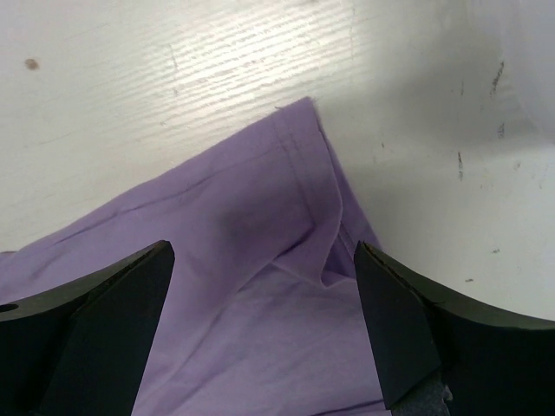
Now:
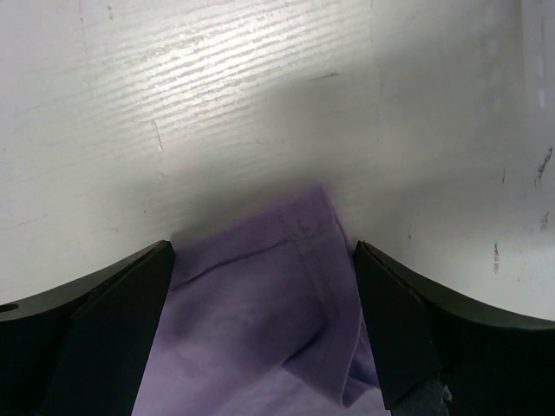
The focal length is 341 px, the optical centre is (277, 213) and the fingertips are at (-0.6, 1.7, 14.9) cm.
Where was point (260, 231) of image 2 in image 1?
[257, 139]
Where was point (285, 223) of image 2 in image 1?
[278, 132]
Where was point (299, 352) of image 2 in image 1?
[289, 249]
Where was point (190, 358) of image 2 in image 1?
[198, 257]
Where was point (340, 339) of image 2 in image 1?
[324, 236]
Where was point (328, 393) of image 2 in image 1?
[310, 277]
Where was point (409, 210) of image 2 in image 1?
[381, 120]
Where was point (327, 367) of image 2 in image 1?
[310, 259]
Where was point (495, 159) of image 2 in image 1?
[454, 73]
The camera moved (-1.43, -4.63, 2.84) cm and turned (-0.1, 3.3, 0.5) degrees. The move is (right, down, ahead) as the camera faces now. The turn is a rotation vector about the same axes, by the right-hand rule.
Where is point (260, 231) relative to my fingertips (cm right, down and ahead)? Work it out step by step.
In image 1: (257, 139)
Lens distortion: small
Without the rotation = (257, 139) rotated by (0.1, -3.3, -0.5) degrees = (237, 138)
Parallax in y = 138 - 231 = -93 px
Pixels from centre = 138 - 213 = -75 px
Depth = (focal length * move down - pixels from centre * move ahead) / parallax = (341 * (-4.63) - (-75) * 2.84) / (-93) = (-1578.83 - (-213)) / (-93) = -1365.83 / (-93) = 14.7 cm
Right of the camera = (x - centre x) * depth / focal length = (260 - 277) * 14.7 / 341 = -0.7 cm
Down from the camera = (y - centre y) * depth / focal length = (231 - 213) * 14.7 / 341 = 0.8 cm
Offset = (right, down, depth) - fingertips = (-0.7, 0.8, 14.7) - (-0.6, 1.7, 14.9) = (-0.1, -0.9, -0.2) cm
If I closed now, would that point be between the fingertips? maybe
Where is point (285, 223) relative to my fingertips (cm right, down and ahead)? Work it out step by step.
In image 1: (278, 132)
Lens distortion: small
Without the rotation = (278, 132) rotated by (0.1, -3.3, -0.5) degrees = (258, 131)
Parallax in y = 131 - 223 = -92 px
Pixels from centre = 131 - 213 = -82 px
Depth = (focal length * move down - pixels from centre * move ahead) / parallax = (341 * (-4.63) - (-82) * 2.84) / (-92) = (-1578.83 - (-232.88)) / (-92) = -1345.95 / (-92) = 14.6 cm
Right of the camera = (x - centre x) * depth / focal length = (285 - 277) * 14.6 / 341 = 0.3 cm
Down from the camera = (y - centre y) * depth / focal length = (223 - 213) * 14.6 / 341 = 0.4 cm
Offset = (right, down, depth) - fingertips = (0.3, 0.4, 14.6) - (-0.6, 1.7, 14.9) = (0.9, -1.3, -0.3) cm
If I closed now, would that point be between the fingertips? maybe
